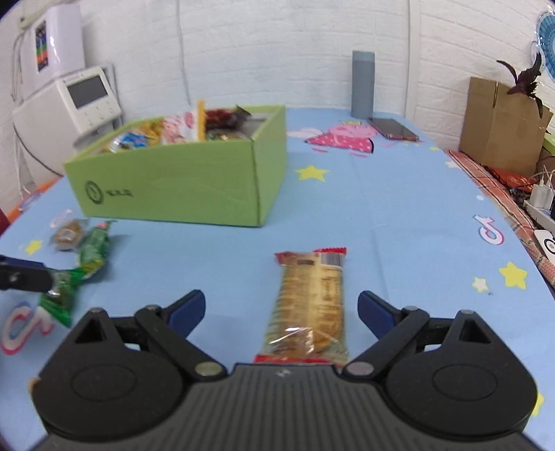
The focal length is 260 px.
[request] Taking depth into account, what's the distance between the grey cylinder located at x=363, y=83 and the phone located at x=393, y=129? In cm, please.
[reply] 15.8 centimeters
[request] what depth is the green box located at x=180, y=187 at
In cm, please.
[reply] 23.8 centimeters
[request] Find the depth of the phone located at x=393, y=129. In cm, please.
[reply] 50.6 centimeters
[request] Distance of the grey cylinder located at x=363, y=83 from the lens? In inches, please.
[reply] 21.8 inches
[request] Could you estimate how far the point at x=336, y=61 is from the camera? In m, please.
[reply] 0.602 meters
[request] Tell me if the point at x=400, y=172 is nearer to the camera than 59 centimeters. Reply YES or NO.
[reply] YES
